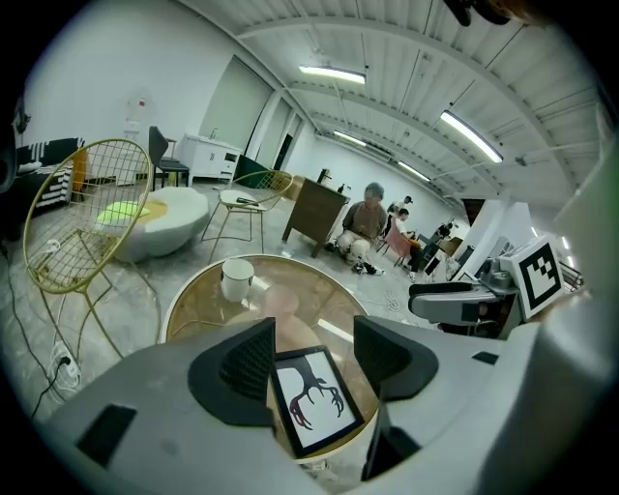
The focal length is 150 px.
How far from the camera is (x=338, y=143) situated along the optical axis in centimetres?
484.3

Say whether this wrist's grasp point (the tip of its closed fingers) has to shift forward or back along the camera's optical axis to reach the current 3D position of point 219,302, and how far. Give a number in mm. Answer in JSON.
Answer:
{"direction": "forward", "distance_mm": 243}

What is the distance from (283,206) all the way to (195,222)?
7.603 feet

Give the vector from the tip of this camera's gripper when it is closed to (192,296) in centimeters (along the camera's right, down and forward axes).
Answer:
(-31.4, 7.0, 19.1)

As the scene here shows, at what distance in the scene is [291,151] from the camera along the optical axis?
4435 mm

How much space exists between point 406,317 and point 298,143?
5.574m

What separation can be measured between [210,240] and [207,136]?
8.265 feet

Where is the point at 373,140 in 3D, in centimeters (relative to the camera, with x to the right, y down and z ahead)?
(181.8, -323.4, 362.2)

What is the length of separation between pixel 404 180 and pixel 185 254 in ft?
20.400

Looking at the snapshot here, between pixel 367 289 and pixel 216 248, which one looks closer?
pixel 216 248

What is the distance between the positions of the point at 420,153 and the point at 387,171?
1.613 m

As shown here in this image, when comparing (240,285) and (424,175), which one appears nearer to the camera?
(240,285)

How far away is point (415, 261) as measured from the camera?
2477 mm

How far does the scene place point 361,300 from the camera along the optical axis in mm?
1314

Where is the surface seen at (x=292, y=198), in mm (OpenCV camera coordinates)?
(-553, -1333, 3793)

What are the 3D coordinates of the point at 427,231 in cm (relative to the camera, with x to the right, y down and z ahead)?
(434.1, -63.5, 474.4)

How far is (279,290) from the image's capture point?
309 millimetres

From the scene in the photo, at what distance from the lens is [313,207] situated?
4.755 feet

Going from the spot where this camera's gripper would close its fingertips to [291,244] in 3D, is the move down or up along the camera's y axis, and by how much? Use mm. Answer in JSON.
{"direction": "up", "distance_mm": 100}

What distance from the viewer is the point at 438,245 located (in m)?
3.451

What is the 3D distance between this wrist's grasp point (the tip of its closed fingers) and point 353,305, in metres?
0.495

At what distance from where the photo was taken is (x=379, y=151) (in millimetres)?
4138

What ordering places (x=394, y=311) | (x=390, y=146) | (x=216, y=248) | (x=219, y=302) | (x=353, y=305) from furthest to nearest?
1. (x=390, y=146)
2. (x=394, y=311)
3. (x=216, y=248)
4. (x=353, y=305)
5. (x=219, y=302)

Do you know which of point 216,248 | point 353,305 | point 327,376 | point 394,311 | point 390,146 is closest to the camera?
point 327,376

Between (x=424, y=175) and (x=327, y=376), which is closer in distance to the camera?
(x=327, y=376)

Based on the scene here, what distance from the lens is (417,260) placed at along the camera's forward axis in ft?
8.069

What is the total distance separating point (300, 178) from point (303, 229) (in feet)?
10.321
